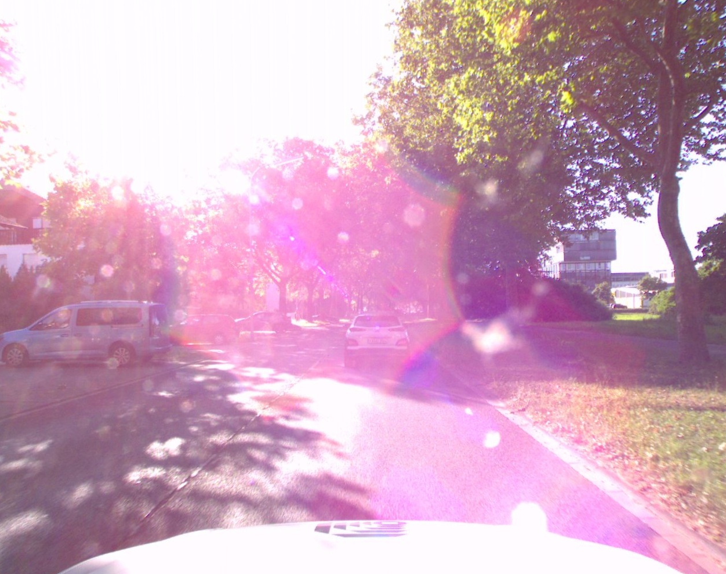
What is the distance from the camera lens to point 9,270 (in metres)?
38.3

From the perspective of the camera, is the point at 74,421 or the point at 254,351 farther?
the point at 254,351

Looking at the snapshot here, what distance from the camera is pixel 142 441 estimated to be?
6.78 m

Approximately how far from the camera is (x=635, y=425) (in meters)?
6.41

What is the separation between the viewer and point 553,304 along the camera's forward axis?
60823 mm

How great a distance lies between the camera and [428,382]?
39.5 ft

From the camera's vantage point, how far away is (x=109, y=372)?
14.5 m

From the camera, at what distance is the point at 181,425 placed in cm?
772

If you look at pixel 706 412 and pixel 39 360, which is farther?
pixel 39 360

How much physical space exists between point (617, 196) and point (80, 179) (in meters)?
21.3

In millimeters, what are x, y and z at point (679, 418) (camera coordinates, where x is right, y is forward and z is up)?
(3756, 6707, -1545)

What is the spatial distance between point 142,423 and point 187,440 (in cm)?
144

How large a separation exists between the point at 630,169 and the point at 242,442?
1216 centimetres

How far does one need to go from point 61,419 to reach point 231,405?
8.13ft

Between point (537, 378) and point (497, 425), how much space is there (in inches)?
159

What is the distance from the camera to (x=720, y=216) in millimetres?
35848

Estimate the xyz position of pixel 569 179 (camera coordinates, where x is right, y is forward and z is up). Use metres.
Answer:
(7.88, 21.88, 4.05)

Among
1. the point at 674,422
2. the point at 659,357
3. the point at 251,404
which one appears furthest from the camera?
the point at 659,357

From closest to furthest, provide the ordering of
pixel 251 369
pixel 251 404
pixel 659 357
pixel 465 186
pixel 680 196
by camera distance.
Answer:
1. pixel 251 404
2. pixel 680 196
3. pixel 659 357
4. pixel 251 369
5. pixel 465 186

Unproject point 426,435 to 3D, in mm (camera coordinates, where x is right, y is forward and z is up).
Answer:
(771, 6898, -1814)

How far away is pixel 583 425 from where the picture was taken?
21.3 feet

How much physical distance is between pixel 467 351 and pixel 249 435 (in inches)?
462

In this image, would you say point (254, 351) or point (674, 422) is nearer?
point (674, 422)
